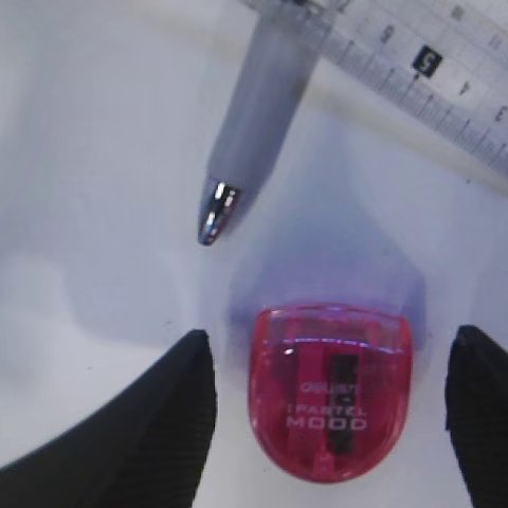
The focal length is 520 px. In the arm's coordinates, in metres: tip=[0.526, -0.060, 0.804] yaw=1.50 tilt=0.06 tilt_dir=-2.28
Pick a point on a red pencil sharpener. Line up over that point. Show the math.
Red pencil sharpener: at (330, 388)
Where the gripper would land: (327, 342)
Offset right in the image ≈ 0.001 m
Offset up in the image ≈ -0.006 m
Image right, in the arm's axes = (cos(yaw), sin(yaw)) = (cos(1.50), sin(1.50)) = (0.071, 0.997)
Image up, in the arm's axes = (-sin(yaw), cos(yaw)) = (-0.997, 0.071)
Move = offset right * image right + offset up * image up = 0.001 * (0.071, 0.997) + (-0.006) * (-0.997, 0.071) = (0.006, 0.001) m
Goal = tip + move = (0.526, -0.060) + (0.006, 0.001) = (0.532, -0.059) m
Distance to move = sqrt(0.006^2 + 0.001^2) = 0.006 m
Lined up already (within 0.02 m)? 0.006 < 0.02, so yes
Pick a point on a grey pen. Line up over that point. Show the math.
Grey pen: at (257, 116)
Where the gripper would land: (327, 342)
Offset right in the image ≈ -0.015 m
Offset up in the image ≈ 0.051 m
Image right, in the arm's axes = (cos(yaw), sin(yaw)) = (cos(1.50), sin(1.50)) = (0.071, 0.997)
Image up, in the arm's axes = (-sin(yaw), cos(yaw)) = (-0.997, 0.071)
Move = offset right * image right + offset up * image up = -0.015 * (0.071, 0.997) + 0.051 * (-0.997, 0.071) = (-0.052, -0.011) m
Goal = tip + move = (0.526, -0.060) + (-0.052, -0.011) = (0.474, -0.071) m
Distance to move = sqrt((-0.052)^2 + (-0.011)^2) = 0.053 m
Lined up already (within 0.02 m)? 0.053 >= 0.02, so no
